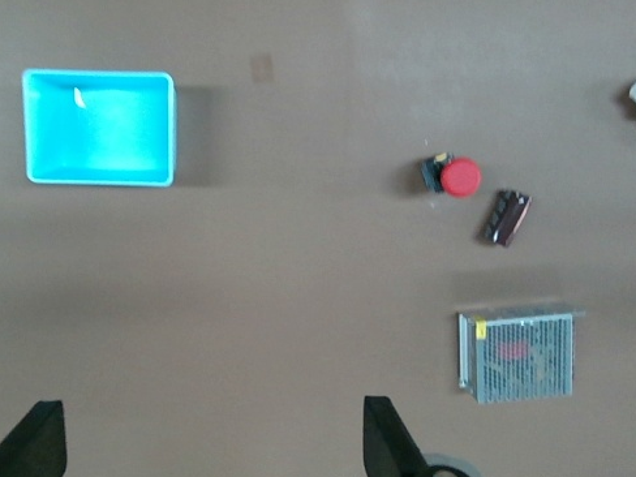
Is the button @ (456, 175) beyond where the jaws end up after a 50 cm advance along their pointing direction? No.
To line the hand up with the button @ (456, 175), how far left or right, and how far up or down? The offset is 21.2 cm right and 7.6 cm up.
